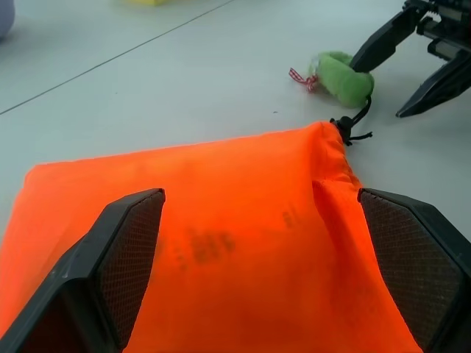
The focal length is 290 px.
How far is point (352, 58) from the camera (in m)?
0.245
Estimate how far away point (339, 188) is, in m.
0.146
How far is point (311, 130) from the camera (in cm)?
16.8
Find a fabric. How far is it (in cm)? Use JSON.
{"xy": [350, 86], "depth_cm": 22.7}
